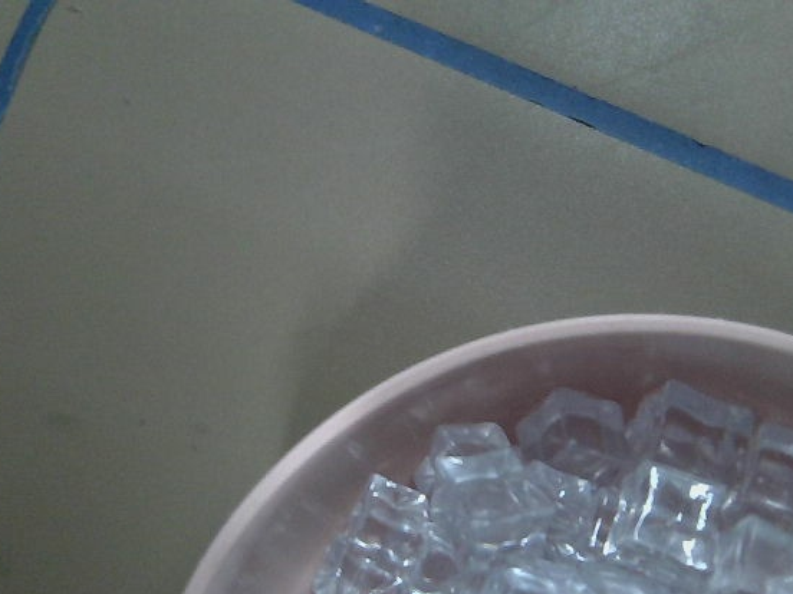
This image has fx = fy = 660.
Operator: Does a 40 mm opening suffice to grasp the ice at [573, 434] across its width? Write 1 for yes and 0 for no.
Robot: 1
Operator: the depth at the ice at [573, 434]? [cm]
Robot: Roughly 18.2 cm.
